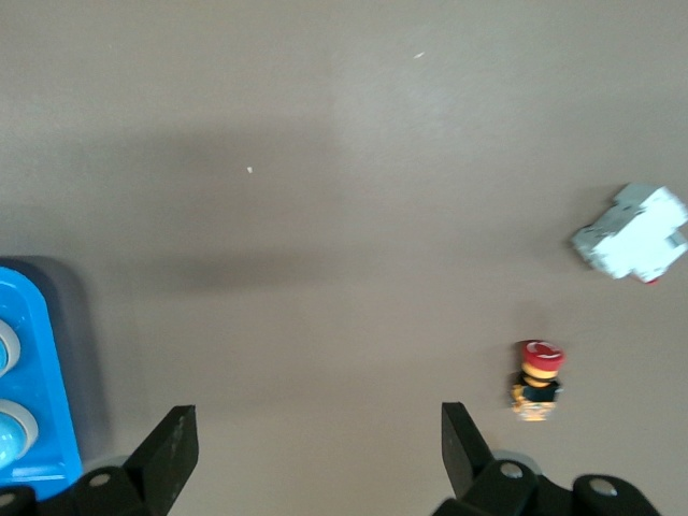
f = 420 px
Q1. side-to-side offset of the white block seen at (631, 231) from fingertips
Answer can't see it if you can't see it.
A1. 0.261 m to the right.

